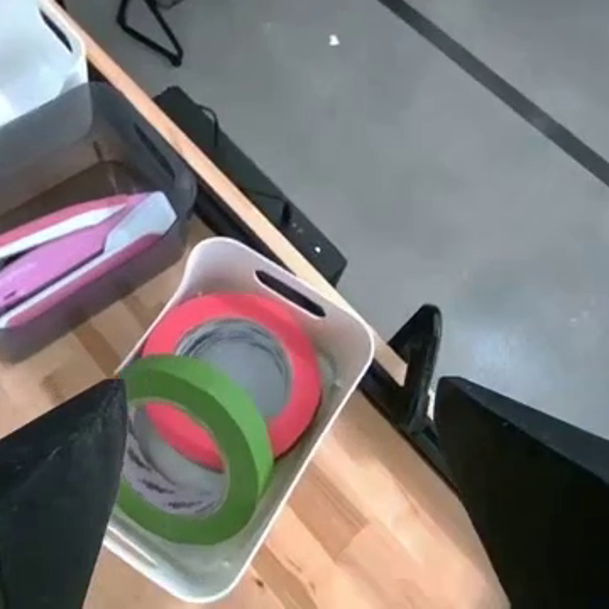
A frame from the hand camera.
Prompt: Does the end effector need a leftward or rightward shift to align with the white basket at (339, 330)?
Response: right

Prompt: If we only count the gripper's forward direction, how far is the tape at (227, 415) from the fingertips? Report lengths in millimetres. Roughly is fine.
Response: roughly 169 millimeters

Prompt: In this wrist-cam shot, is the pink stapler at (68, 249) on the left or the right side of the fingers?
Response: left

Prompt: Identify whether the end effector should move up or down in the wrist image to point at the tape at (227, 415).
Response: down

